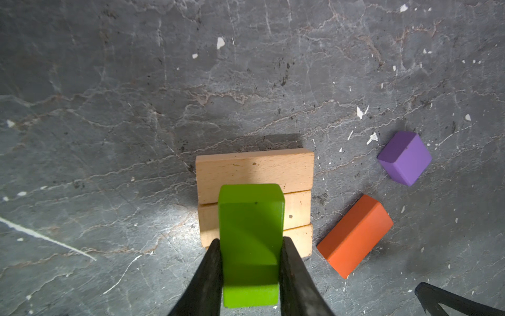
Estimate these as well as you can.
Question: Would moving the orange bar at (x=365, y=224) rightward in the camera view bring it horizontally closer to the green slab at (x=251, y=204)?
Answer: no

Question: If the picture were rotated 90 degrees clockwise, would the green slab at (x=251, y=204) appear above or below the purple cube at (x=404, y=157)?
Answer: above

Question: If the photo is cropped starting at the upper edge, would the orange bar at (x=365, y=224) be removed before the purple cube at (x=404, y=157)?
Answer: no

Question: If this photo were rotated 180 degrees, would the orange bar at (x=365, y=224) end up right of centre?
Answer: no

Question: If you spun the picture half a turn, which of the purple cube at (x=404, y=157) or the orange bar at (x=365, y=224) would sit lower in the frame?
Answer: the purple cube

